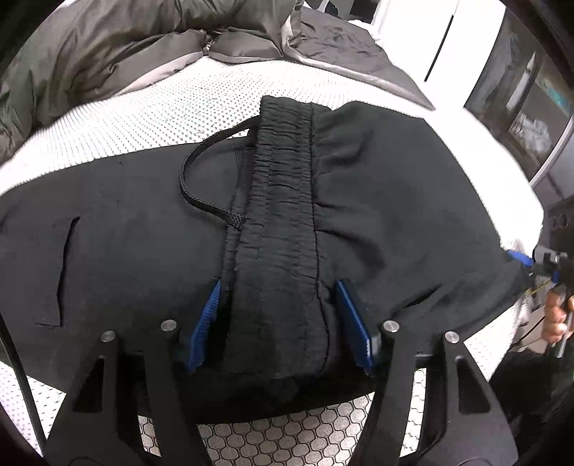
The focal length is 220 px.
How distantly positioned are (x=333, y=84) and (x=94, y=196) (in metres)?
0.47

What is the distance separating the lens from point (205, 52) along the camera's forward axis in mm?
414

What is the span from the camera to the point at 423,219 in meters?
0.16

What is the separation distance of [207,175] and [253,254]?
89 mm

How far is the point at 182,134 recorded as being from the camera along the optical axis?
0.729 feet

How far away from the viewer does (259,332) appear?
9.6 centimetres

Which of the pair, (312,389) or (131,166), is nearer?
(312,389)

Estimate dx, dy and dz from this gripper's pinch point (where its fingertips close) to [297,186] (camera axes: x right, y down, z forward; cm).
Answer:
(1.2, -6.2, 1.3)

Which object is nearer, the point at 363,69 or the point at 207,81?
the point at 207,81

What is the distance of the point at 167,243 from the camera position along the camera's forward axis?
12.9 cm

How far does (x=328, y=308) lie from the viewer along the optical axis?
0.11 metres

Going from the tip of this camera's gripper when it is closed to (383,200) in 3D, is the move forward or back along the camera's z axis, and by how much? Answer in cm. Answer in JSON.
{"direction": "forward", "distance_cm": 2.6}

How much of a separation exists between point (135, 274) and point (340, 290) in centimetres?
11.9

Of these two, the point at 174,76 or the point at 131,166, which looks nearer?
the point at 131,166

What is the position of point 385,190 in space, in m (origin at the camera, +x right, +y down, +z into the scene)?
(0.084, -0.030, 0.161)

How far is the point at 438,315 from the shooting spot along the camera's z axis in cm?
11.9

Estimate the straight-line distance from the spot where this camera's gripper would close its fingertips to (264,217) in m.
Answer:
0.04

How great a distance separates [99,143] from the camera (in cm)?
19.8

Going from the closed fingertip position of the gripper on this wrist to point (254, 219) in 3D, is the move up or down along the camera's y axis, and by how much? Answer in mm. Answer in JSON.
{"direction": "up", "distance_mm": 40}

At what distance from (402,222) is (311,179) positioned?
7.8 cm

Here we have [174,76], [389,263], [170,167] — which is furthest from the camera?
[174,76]

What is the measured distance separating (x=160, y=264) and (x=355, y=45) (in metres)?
0.92

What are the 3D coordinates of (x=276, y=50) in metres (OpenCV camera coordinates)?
(-0.010, -0.455, 0.435)

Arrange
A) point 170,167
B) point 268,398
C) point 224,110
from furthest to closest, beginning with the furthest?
1. point 224,110
2. point 170,167
3. point 268,398

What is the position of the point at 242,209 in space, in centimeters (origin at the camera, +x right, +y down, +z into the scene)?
(-2.4, -1.2, 14.2)

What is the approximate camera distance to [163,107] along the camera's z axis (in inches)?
10.26

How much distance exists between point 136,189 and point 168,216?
0.150 ft
